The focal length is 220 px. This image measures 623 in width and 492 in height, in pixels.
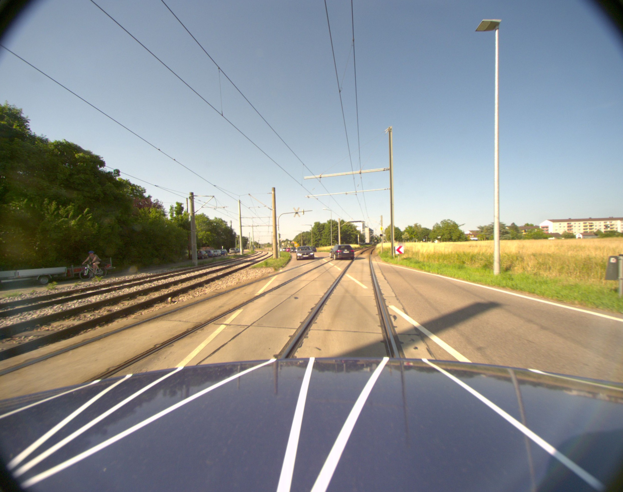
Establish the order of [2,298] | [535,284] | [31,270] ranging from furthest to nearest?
1. [31,270]
2. [2,298]
3. [535,284]

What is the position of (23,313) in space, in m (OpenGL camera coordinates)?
(-8.40, -1.89, -6.35)

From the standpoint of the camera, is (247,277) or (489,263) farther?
(247,277)

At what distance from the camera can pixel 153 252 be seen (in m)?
25.1

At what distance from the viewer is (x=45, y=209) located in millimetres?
13346

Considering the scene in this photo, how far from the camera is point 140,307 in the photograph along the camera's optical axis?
23.2 ft

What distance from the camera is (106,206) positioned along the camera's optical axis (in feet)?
61.4

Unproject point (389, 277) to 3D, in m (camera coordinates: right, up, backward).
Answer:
(3.38, -1.26, -9.62)

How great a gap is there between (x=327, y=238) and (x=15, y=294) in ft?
235

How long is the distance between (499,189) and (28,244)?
25591 mm

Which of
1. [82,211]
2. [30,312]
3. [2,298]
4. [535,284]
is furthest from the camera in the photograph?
[82,211]

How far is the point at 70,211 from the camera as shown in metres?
13.9

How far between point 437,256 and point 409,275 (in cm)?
434

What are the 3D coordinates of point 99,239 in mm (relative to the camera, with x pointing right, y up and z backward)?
(-16905, 736, -17333)

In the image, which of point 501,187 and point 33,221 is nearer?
point 501,187

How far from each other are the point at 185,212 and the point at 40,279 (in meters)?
23.9

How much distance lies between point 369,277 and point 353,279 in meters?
0.97

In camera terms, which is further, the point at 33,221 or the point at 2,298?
the point at 33,221

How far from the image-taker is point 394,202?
1769 centimetres

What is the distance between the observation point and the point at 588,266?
20.4 ft

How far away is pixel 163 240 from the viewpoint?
84.4ft

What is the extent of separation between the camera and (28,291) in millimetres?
11040

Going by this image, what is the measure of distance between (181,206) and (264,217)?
1426 centimetres
